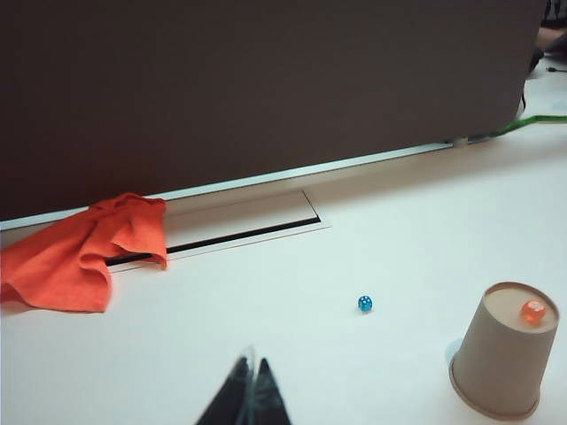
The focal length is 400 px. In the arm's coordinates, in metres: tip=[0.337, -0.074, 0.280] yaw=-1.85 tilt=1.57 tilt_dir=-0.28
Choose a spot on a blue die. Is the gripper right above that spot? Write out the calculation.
Blue die: at (365, 304)
Spot straight below the gripper: below the image
Error right in the image ≈ 0.062 m
Error up in the image ≈ 0.261 m
Image right, in the arm's axes = (cos(yaw), sin(yaw)) = (cos(-1.85), sin(-1.85)) = (-0.276, -0.961)
Image up, in the arm's axes = (-sin(yaw), cos(yaw)) = (0.961, -0.276)
Move = error right * image right + error up * image up = 0.062 * (-0.276, -0.961) + 0.261 * (0.961, -0.276) = (0.234, -0.132) m
New position = tip + move = (0.337, -0.074) + (0.234, -0.132) = (0.571, -0.206) m
Length of the move = sqrt(0.234^2 + (-0.132)^2) = 0.269 m
Lined up (within 0.02 m)? 0.269 >= 0.02, so no
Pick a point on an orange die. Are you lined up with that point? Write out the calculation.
Orange die: at (533, 312)
Spot straight below the gripper: below the image
Error right in the image ≈ 0.171 m
Error up in the image ≈ 0.160 m
Image right, in the arm's axes = (cos(yaw), sin(yaw)) = (cos(-1.85), sin(-1.85)) = (-0.276, -0.961)
Image up, in the arm's axes = (-sin(yaw), cos(yaw)) = (0.961, -0.276)
Move = error right * image right + error up * image up = 0.171 * (-0.276, -0.961) + 0.160 * (0.961, -0.276) = (0.107, -0.208) m
New position = tip + move = (0.337, -0.074) + (0.107, -0.208) = (0.444, -0.282) m
Length of the move = sqrt(0.107^2 + (-0.208)^2) = 0.234 m
Lined up (within 0.02 m)? 0.234 >= 0.02, so no
